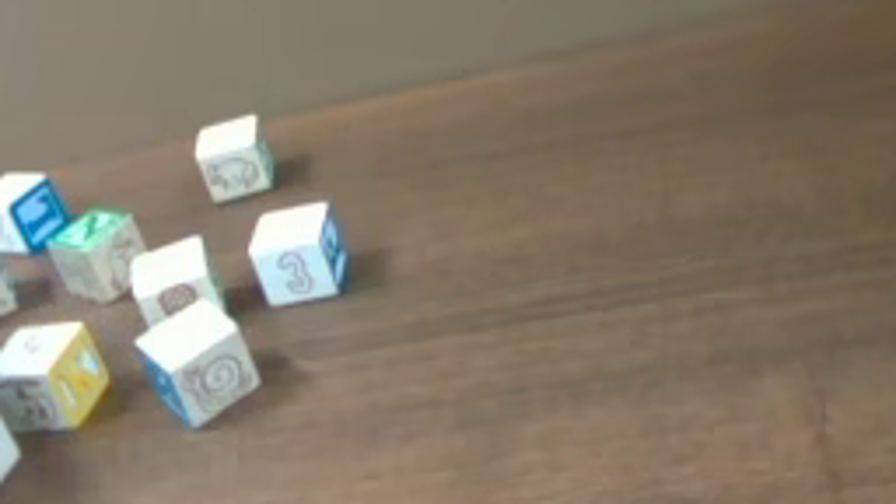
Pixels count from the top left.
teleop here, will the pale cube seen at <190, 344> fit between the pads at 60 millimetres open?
Yes.

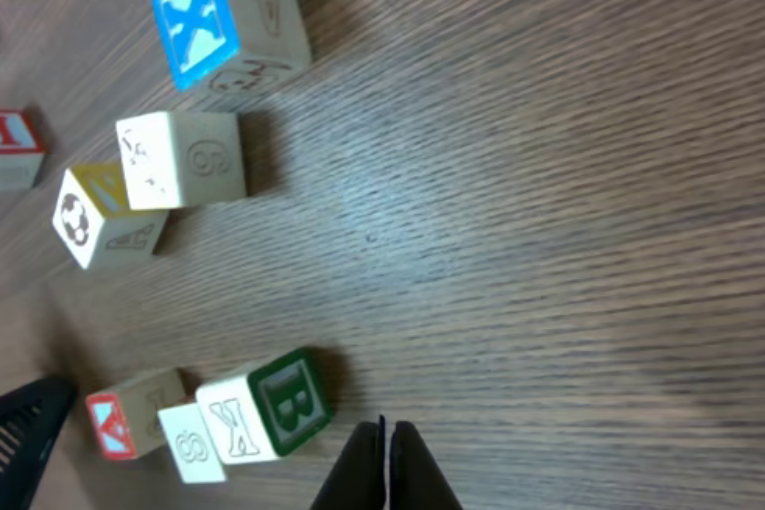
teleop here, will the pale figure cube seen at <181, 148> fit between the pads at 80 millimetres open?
Yes.

